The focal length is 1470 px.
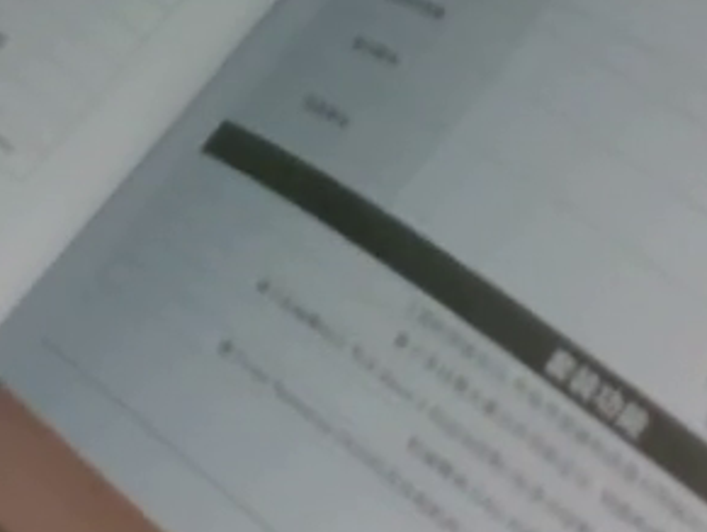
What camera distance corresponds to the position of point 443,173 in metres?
0.26

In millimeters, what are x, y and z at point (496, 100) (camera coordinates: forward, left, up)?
(267, -25, 30)

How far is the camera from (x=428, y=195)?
0.26 metres

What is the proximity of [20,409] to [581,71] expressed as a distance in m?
0.12

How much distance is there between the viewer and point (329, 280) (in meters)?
0.26

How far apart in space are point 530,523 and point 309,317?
0.05 metres

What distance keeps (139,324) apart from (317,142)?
0.05m

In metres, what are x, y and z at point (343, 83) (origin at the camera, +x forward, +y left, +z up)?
(0.277, 0.002, 0.034)

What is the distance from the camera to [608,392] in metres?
0.24

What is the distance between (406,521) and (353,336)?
33 mm

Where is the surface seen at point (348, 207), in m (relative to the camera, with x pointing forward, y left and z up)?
(0.264, 0.001, 0.010)

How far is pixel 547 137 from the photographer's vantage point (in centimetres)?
26.2

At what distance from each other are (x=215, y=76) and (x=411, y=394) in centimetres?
7.8

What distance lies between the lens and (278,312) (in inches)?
10.20

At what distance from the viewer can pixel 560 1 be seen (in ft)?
0.89

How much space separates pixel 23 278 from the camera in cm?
27.5

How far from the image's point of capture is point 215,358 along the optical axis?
0.846ft
